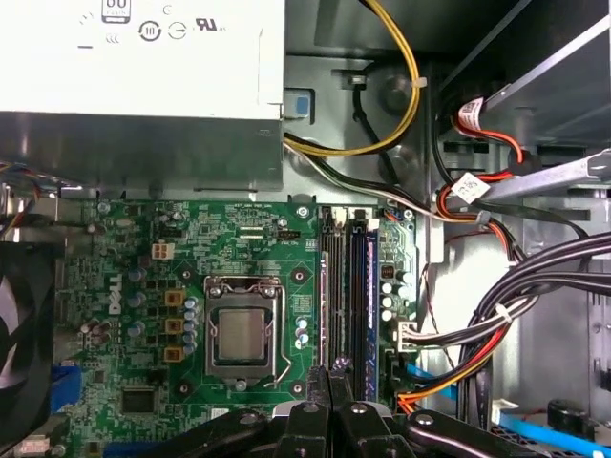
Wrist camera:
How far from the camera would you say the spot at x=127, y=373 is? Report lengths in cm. Depth: 24.7 cm.
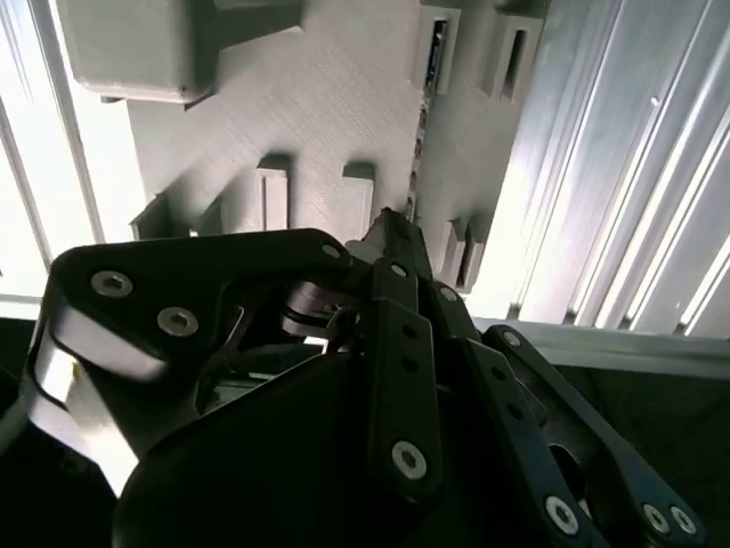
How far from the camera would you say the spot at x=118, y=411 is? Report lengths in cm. Depth: 6.9 cm.
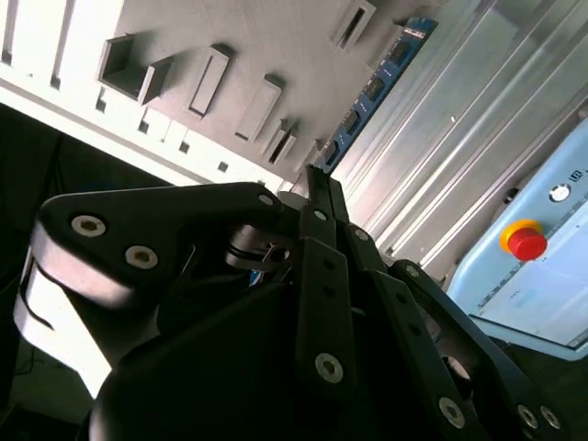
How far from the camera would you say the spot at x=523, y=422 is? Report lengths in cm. Depth: 7.9 cm.
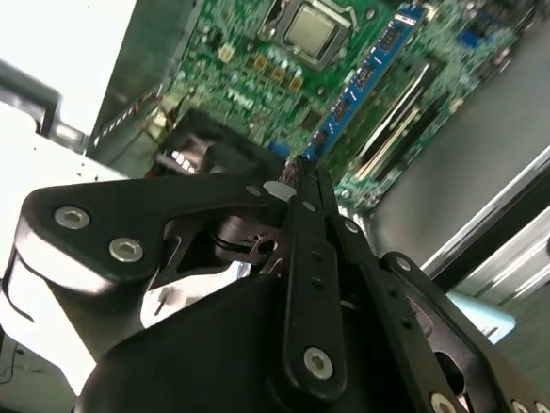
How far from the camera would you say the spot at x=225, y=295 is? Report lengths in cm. Depth: 8.0 cm.
